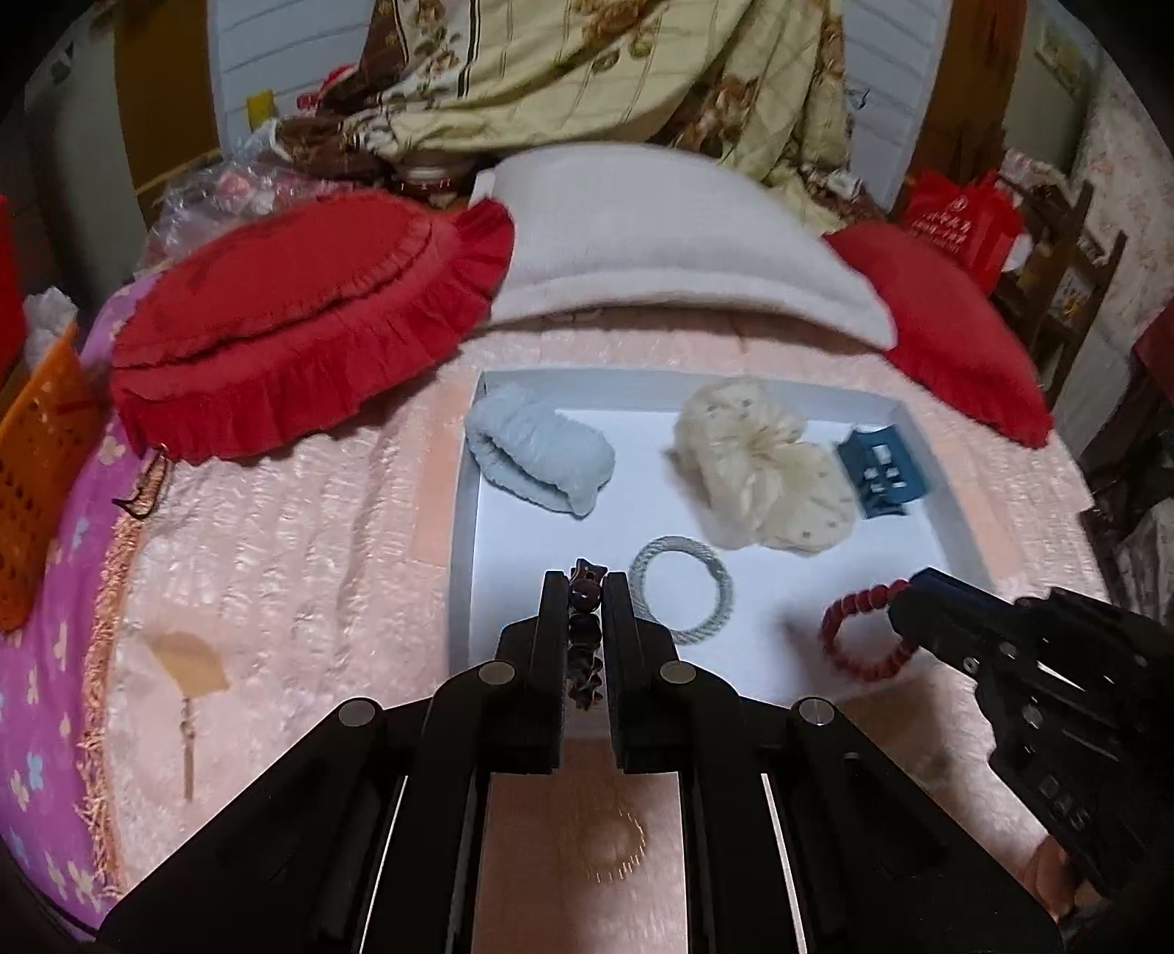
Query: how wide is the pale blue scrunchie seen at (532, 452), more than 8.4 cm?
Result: No.
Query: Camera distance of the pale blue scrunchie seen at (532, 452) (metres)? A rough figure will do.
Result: Maybe 0.23 m.
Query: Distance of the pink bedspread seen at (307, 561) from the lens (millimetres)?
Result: It's about 220 mm away.
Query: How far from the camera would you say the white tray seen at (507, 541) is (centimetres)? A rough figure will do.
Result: The camera is 24 cm from the white tray seen at (507, 541).
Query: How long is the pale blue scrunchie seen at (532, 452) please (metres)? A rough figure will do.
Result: It's about 0.08 m long.
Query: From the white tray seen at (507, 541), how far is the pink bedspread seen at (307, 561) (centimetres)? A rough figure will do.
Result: About 12 cm apart.
